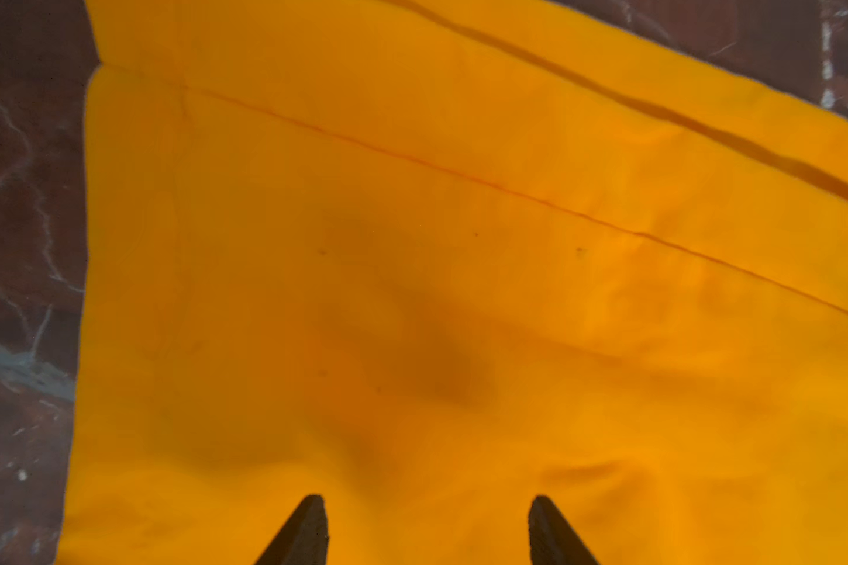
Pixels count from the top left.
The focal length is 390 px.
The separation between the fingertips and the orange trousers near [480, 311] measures 56 millimetres.
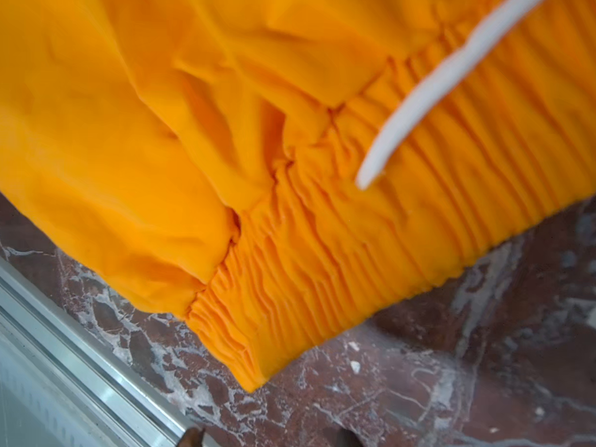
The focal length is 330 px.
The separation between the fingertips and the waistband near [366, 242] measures 61 millimetres.
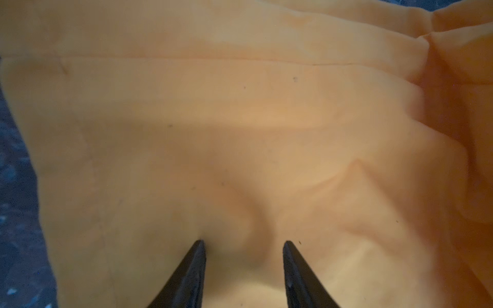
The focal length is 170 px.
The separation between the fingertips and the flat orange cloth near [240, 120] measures 70 millimetres.
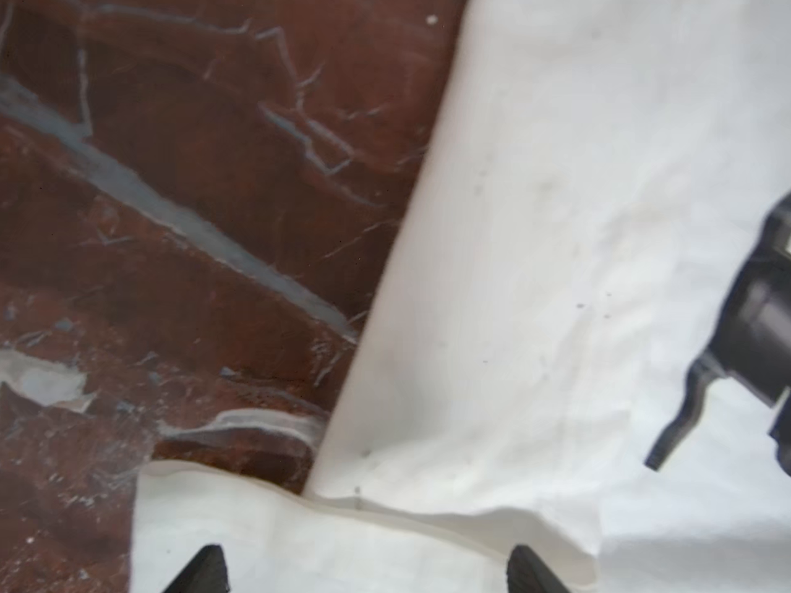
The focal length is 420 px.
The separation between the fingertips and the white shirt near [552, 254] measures 93 millimetres.
